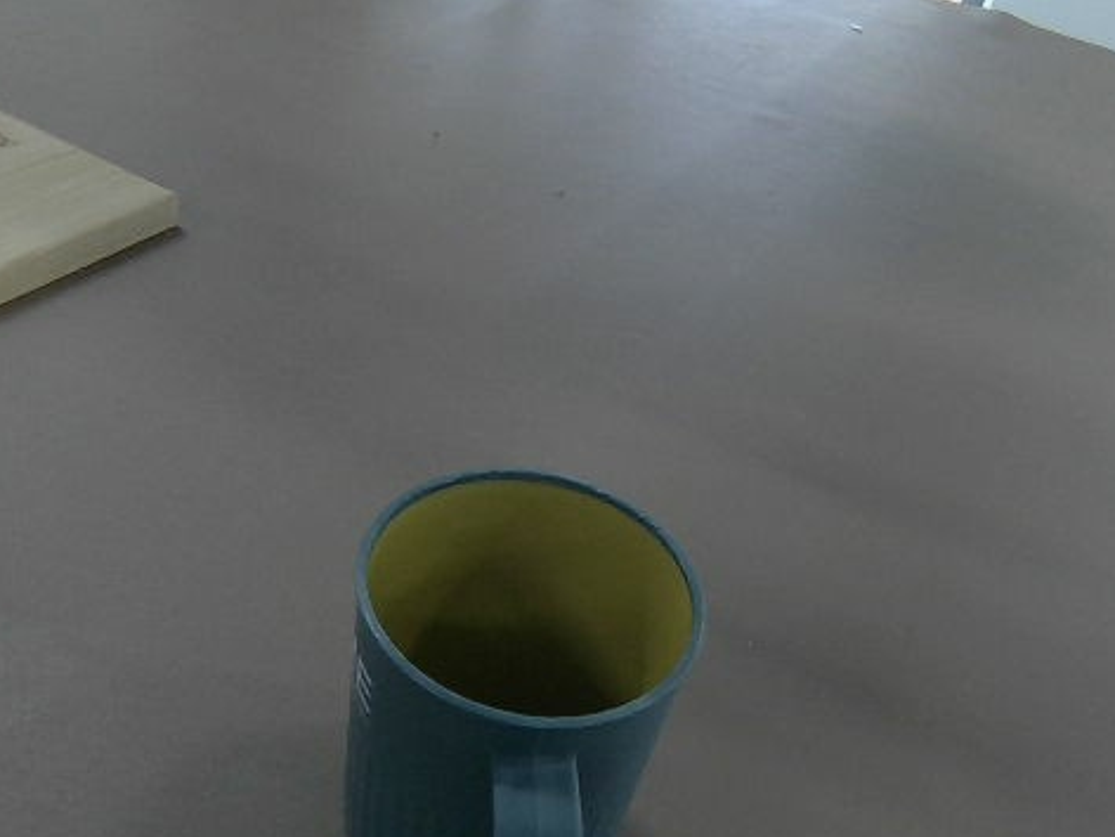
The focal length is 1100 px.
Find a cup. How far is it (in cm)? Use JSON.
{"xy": [527, 613], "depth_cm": 26.3}
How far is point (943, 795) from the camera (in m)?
0.292
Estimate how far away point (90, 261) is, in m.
0.455
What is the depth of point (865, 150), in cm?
64.9
